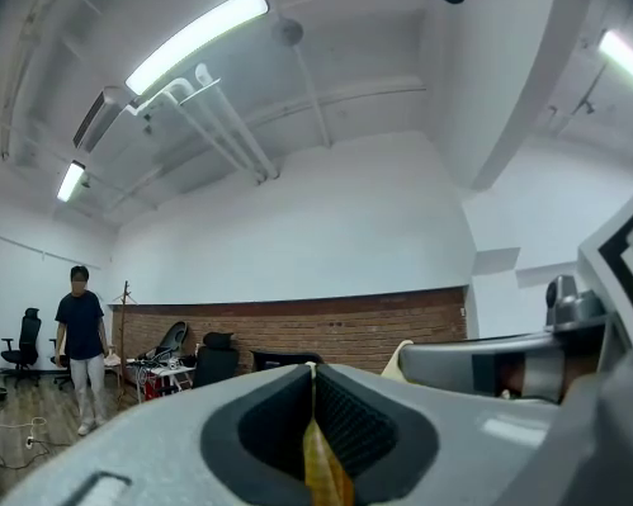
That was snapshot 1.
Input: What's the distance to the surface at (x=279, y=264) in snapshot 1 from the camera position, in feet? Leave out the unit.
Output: 5.8
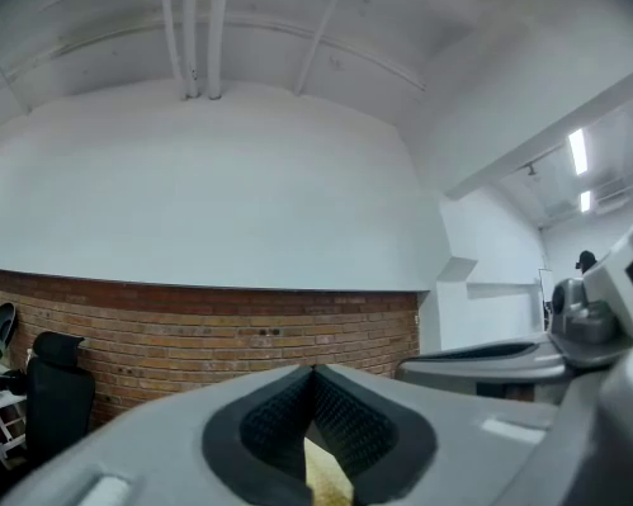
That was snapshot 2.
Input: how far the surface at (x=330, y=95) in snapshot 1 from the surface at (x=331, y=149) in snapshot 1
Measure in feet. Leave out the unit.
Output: 1.9
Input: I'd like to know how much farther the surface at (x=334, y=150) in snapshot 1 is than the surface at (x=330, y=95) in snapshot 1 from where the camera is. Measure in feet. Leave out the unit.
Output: 1.5
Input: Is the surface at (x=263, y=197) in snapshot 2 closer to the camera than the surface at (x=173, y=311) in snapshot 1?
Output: Yes.
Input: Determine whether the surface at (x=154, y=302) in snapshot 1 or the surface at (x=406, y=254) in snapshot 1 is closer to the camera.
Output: surface at (x=406, y=254) in snapshot 1
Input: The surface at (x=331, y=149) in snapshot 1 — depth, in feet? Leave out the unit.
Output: 6.7
